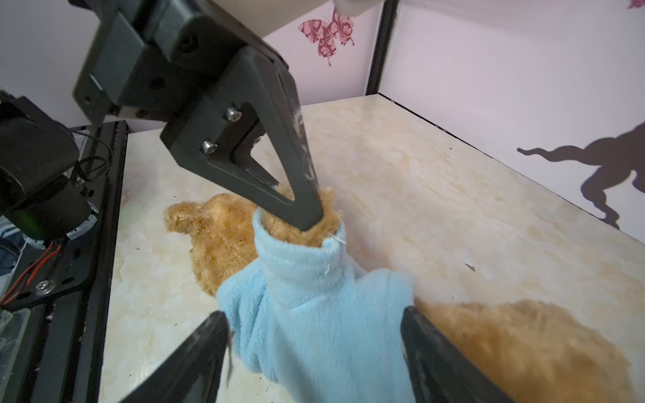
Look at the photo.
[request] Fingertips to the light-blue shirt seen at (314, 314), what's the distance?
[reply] 2.2 centimeters.
